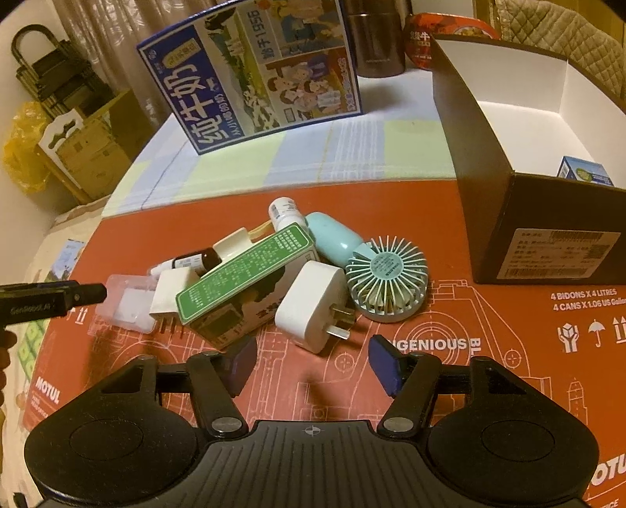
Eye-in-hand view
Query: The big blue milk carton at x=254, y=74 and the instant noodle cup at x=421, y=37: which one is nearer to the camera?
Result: the big blue milk carton
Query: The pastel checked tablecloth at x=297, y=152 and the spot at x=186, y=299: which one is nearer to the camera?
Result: the spot at x=186, y=299
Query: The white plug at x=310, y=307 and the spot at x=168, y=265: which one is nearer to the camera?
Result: the white plug at x=310, y=307
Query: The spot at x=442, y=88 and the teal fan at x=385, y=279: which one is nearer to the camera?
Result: the teal fan at x=385, y=279
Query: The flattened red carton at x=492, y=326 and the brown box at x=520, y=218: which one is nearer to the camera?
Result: the brown box
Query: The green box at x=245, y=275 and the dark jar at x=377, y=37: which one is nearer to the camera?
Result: the green box
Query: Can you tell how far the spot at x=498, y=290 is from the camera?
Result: about 20.8 centimeters
